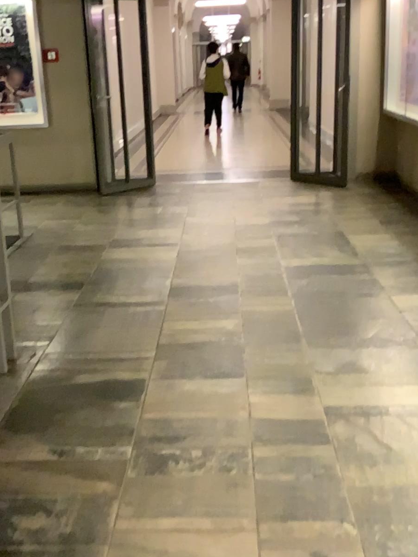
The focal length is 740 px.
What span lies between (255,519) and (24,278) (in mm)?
2953

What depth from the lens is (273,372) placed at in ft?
11.4

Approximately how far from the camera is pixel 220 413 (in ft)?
10.1

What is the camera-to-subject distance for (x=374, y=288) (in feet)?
15.0

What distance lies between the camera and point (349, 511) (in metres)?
2.38

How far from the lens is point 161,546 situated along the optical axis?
2.24m

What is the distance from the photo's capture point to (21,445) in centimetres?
286

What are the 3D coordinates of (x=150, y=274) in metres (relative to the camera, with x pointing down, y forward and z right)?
(-0.03, 4.91, -0.39)

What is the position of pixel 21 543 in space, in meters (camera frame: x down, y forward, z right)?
(0.82, 2.27, -0.58)

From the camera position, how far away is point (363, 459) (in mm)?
2680

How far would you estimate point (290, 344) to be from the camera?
379 cm

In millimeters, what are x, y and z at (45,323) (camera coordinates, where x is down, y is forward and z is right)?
(252, 4116, -916)

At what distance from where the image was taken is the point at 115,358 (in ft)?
12.0
